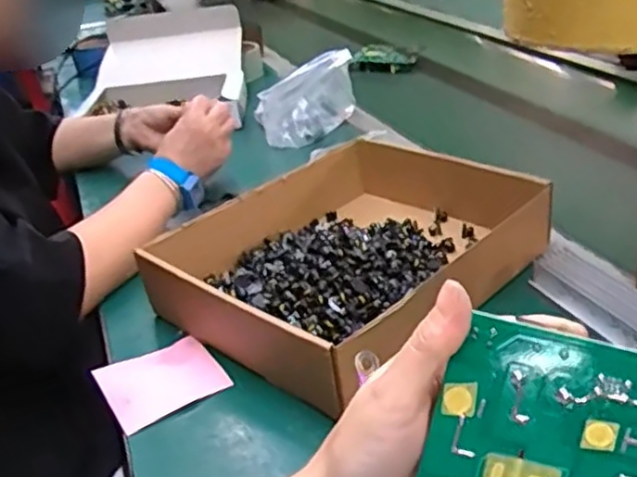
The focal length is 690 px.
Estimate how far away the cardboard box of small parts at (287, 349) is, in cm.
63.1
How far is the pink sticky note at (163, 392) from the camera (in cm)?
54.1
